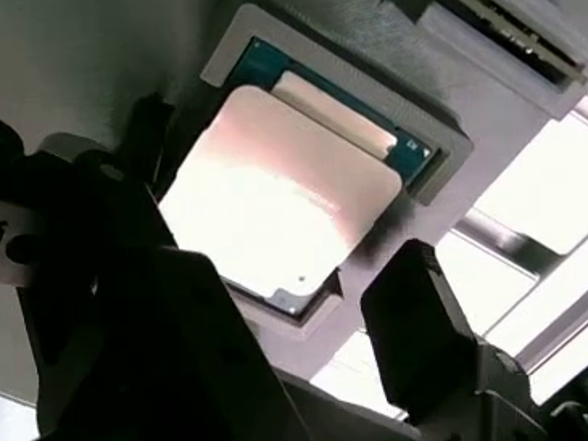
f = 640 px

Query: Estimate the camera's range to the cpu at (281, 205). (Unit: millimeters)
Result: The depth is 142 mm.
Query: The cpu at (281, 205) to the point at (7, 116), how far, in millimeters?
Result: Roughly 65 mm in a straight line.
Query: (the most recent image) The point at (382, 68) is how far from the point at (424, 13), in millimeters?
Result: roughly 26 mm
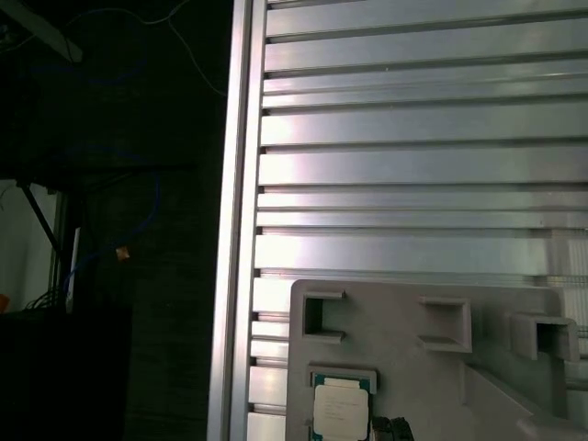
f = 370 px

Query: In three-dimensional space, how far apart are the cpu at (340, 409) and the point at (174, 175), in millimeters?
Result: ~1184 mm
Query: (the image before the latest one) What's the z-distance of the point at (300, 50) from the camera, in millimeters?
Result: Maybe 127 mm.
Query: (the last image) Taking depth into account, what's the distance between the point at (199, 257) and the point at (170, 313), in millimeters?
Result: Estimated: 224 mm.
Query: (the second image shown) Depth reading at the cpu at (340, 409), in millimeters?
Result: The camera is 305 mm from the cpu at (340, 409).
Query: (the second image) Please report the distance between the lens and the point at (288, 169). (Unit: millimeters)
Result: Approximately 333 mm.
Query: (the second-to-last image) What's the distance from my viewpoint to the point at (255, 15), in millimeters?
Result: Its depth is about 123 mm.
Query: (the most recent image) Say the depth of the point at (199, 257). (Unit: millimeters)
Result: 1310 mm or so.
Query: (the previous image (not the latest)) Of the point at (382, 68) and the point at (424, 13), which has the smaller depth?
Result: The point at (424, 13).
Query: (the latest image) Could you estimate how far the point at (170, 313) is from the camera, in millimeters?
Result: 1299 mm, roughly.
